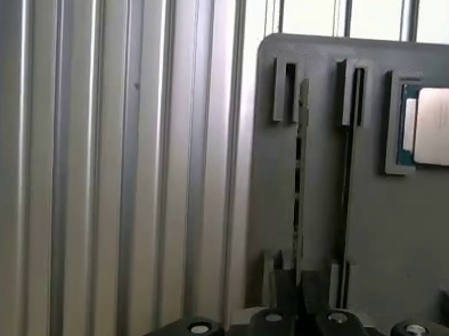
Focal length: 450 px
> Depth reading at the point at 48,220? Give it in centimetres. A rough figure will do. Number only.
27
> Camera distance of the point at 155,225? Give it in centimetres. A rough figure will do. Number only.
27
> Has the point at 325,176 got more than 50 centimeters of space between it and the camera? Return a boolean.
false
> How far is the point at 408,238 from where the picture was taken? Give it in centimetres. A rough figure will do. Number only.
26
> What depth does the camera see the point at 313,168 at? Give it in centimetres. A rough figure will do. Number only.
26
> What's the depth of the point at 282,316 in this frame? Give it in centimetres. A rough figure will do. Number only.
11
> Find the distance between the point at 140,23 and the camera. Give it in centimetres. A rough figure will do. Number only.
26
